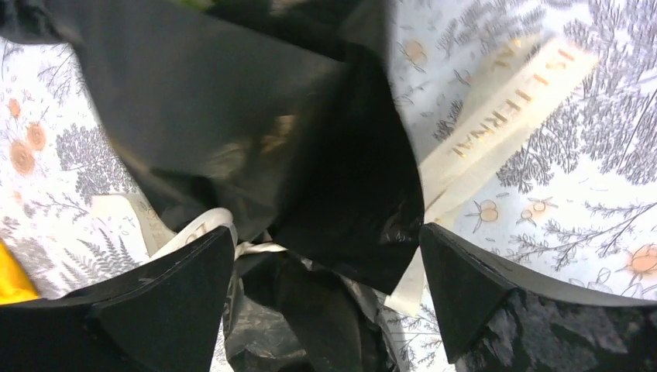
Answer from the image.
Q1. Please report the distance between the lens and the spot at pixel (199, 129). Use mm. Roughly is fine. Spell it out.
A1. One hundred fifty-eight millimetres

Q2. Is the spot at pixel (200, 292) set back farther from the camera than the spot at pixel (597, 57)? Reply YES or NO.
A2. NO

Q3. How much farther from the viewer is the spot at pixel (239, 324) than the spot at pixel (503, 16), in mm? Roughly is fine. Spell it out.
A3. Thirty-six millimetres

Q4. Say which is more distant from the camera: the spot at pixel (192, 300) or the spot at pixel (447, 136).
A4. The spot at pixel (447, 136)

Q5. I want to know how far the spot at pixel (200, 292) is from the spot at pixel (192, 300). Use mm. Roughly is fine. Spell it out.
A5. Six millimetres

